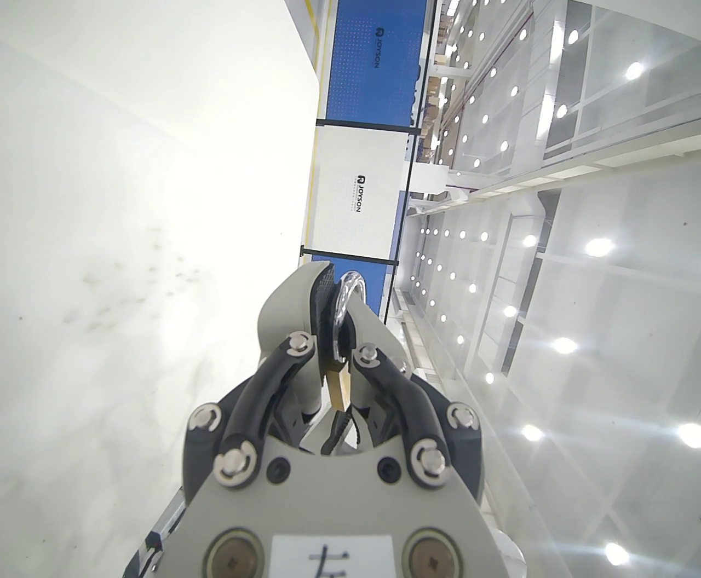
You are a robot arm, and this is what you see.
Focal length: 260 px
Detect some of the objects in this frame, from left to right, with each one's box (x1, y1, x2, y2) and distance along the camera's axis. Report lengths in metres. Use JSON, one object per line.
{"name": "blue partition panel", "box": [312, 256, 387, 316], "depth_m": 2.980}
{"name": "blue partition panel", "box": [326, 0, 427, 126], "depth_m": 2.285}
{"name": "ceiling light", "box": [521, 424, 544, 442], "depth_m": 4.347}
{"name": "ceiling light", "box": [553, 337, 578, 354], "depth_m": 4.016}
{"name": "ceiling light", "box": [585, 238, 613, 257], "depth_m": 3.642}

